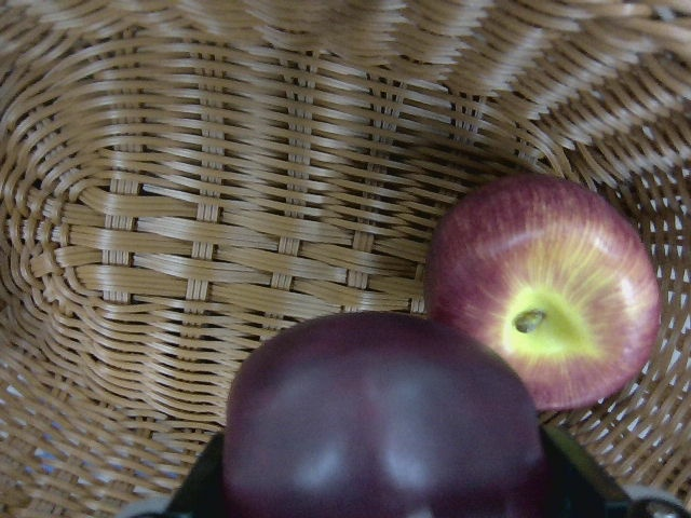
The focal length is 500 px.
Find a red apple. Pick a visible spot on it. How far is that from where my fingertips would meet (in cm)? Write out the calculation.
Where the fingertips would meet: pixel (385, 443), depth: about 16.0 cm
Red apple: pixel (541, 272), depth: about 15.4 cm
Ahead = object depth - fingertip depth = 15.4 - 16.0 = -0.6 cm
Right of the fingertips: about 4.7 cm
Down from the fingertips: about -5.5 cm
Total distance = sqrt(ahead^2 + right^2 + down^2) = sqrt((-0.6)^2 + 4.7^2 + (-5.5)^2) = 7.3 cm
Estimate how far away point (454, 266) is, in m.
0.163
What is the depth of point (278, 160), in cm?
19.4
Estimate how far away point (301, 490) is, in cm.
12.5
